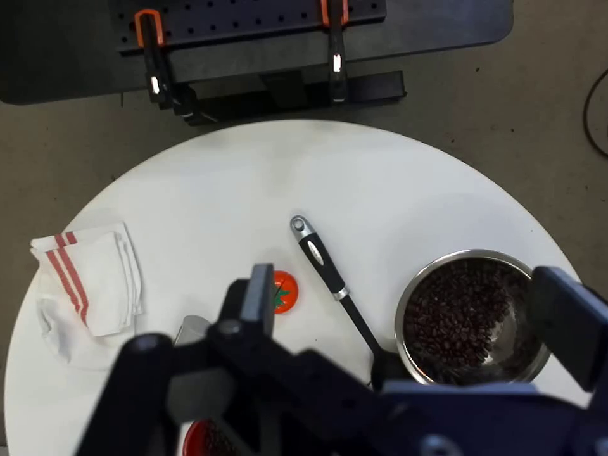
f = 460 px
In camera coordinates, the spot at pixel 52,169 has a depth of 148.8 cm.
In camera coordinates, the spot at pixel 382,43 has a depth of 50.8 cm.
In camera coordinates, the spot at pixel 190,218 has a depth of 67.6 cm.
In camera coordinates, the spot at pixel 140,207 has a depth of 67.9 cm.
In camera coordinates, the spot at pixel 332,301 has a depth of 67.9 cm.
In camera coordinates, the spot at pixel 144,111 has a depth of 142.8 cm.
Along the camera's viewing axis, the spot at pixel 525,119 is 129.4 cm out.
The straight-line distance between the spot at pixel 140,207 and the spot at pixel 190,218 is 7.5 cm.
